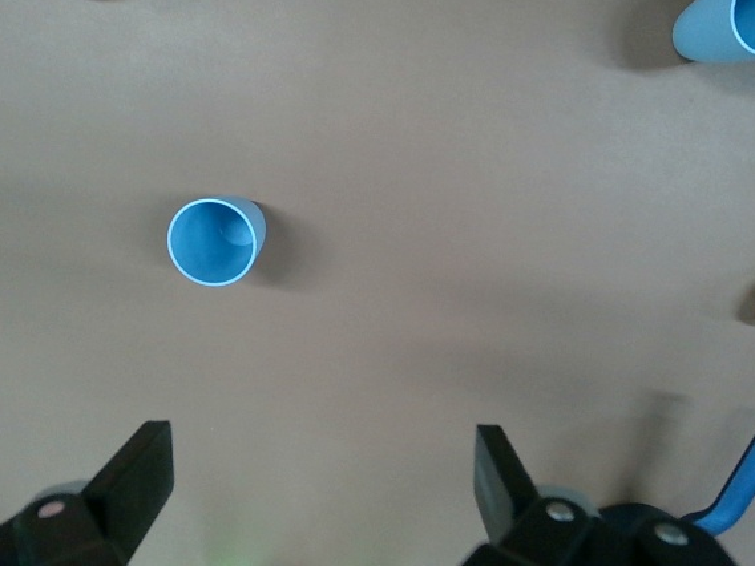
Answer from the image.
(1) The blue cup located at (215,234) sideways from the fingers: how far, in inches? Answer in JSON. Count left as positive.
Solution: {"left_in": 5.4}
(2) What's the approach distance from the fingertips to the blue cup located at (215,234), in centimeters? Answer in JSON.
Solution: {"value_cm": 37.7}
